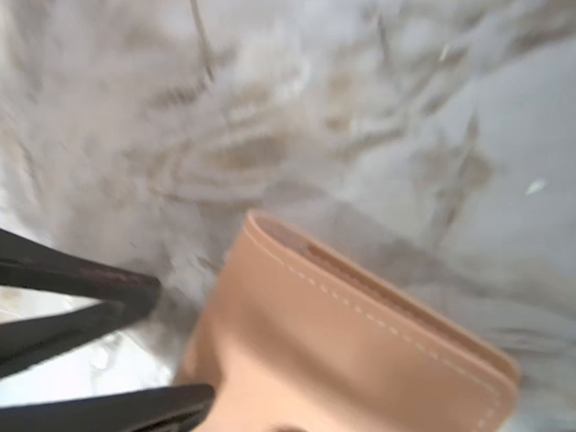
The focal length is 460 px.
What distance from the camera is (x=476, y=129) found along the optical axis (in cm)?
12.5

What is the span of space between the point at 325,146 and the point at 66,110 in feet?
0.340

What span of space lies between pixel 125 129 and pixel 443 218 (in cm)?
10.6

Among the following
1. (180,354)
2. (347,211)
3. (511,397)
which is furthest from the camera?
(180,354)

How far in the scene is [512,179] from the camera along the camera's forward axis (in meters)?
0.123

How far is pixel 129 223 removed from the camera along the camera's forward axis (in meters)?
0.161

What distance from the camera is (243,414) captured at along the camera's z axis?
125 millimetres

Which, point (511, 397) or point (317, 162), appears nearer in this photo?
point (511, 397)

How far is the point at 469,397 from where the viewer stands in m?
0.109

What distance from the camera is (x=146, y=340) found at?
162 millimetres

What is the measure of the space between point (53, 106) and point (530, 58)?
0.156 metres

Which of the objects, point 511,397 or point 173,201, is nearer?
point 511,397

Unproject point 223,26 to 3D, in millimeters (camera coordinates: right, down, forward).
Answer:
(-21, -55, 144)

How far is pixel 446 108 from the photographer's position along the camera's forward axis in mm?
126

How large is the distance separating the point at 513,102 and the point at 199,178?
0.283 ft

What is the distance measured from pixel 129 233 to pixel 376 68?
0.096m

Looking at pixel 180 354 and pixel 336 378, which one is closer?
pixel 336 378

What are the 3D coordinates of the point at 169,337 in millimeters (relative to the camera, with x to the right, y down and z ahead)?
(-44, 41, 158)

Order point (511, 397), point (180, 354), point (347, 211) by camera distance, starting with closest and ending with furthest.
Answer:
point (511, 397) → point (347, 211) → point (180, 354)

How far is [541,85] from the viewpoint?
0.394 feet

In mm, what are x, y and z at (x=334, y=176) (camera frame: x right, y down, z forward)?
(11, -10, 136)

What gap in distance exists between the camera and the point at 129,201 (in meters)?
0.160

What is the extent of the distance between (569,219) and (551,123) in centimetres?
2.1
